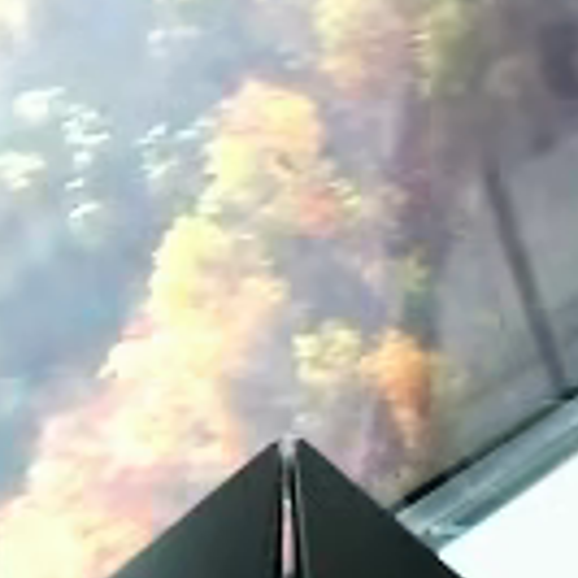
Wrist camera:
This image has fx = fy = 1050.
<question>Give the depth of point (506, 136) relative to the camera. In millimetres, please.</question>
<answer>450</answer>
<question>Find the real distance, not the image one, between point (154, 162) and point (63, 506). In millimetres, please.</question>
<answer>121</answer>
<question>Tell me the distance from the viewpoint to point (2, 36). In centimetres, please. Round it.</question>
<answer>34</answer>
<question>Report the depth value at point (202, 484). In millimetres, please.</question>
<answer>369</answer>
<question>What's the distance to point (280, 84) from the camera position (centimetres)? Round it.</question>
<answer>39</answer>
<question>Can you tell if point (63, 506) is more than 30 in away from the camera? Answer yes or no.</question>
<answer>No</answer>
